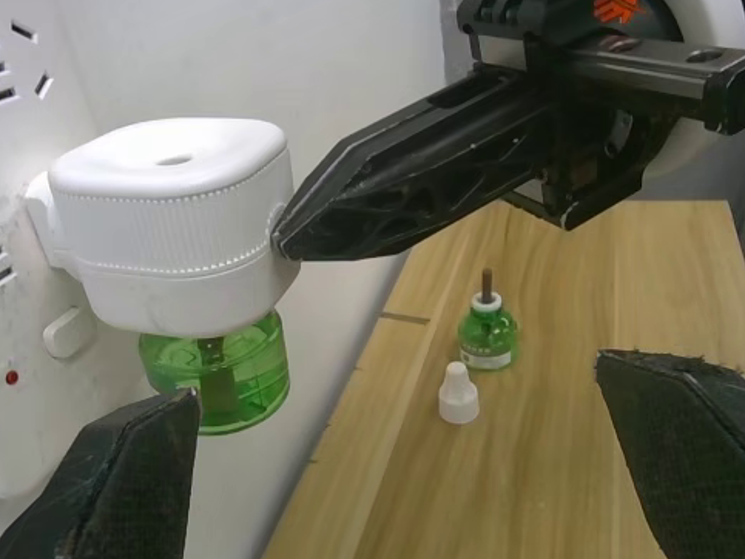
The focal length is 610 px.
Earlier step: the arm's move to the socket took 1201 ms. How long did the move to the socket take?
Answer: The move to the socket took 1201 ms.
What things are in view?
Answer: A white plug-in device with a green bottle, a white socket panel, a second green bottle, a white cap, a wooden surface, a black robot arm part and two dark gripper fingers.
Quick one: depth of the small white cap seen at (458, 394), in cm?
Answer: ~40.5 centimetres
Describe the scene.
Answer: A white plug-in device with a green liquid bottle under it is mounted on a white socket panel, and a black pointed robot finger reaches to its side. On the wooden surface beyond stand a small green bottle with a dark wick and a white cap. Two dark gripper fingers show at the lower left and right edges.
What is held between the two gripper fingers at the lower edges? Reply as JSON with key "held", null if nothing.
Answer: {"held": null}
